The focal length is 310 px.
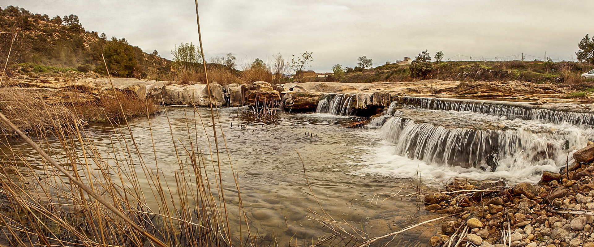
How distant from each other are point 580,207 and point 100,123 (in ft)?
36.6

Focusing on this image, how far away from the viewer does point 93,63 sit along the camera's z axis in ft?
114

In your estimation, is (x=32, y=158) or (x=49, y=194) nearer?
(x=49, y=194)

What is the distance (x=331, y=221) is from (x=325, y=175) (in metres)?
1.75

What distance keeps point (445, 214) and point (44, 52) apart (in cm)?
3859

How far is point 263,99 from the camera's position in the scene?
49.2 feet

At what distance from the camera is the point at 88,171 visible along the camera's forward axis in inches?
65.7

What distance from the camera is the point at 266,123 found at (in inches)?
412

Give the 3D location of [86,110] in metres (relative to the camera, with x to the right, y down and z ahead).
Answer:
(-6.30, -0.39, 9.29)

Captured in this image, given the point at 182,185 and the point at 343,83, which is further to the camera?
the point at 343,83

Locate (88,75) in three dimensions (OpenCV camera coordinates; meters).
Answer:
(-10.07, -2.33, 15.00)

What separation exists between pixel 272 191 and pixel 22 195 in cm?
258

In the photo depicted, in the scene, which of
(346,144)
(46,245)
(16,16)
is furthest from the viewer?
(16,16)

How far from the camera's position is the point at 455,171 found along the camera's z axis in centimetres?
484

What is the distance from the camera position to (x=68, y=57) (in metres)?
32.8

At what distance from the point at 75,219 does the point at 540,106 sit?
8.64 m

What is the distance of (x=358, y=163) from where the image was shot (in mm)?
5363

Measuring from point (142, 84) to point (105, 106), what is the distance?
7969 mm

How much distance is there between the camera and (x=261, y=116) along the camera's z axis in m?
12.0

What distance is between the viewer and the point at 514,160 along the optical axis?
4828 millimetres

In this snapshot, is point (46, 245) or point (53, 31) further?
point (53, 31)

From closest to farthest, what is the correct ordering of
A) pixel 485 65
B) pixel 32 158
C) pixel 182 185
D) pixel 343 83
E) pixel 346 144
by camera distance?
pixel 182 185 → pixel 32 158 → pixel 346 144 → pixel 343 83 → pixel 485 65

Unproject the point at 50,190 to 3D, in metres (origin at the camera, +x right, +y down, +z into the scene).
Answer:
(-2.92, 0.80, 3.67)
